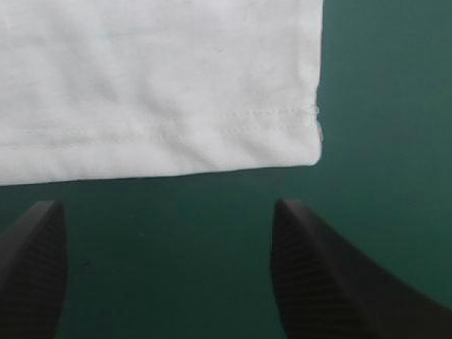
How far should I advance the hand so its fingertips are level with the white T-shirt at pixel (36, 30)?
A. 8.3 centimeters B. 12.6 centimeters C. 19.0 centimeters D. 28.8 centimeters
A. 8.3 centimeters
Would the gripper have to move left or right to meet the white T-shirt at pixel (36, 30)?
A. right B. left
B. left
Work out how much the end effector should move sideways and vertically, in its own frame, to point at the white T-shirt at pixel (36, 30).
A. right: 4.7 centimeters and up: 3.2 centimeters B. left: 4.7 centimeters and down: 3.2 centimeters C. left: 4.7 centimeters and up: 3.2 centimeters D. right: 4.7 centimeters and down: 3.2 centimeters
C. left: 4.7 centimeters and up: 3.2 centimeters
